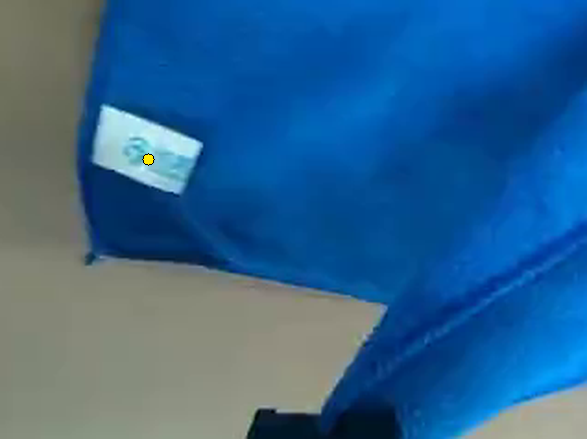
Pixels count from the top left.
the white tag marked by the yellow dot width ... 2 centimetres
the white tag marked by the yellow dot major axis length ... 3 centimetres
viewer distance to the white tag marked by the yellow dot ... 25 centimetres
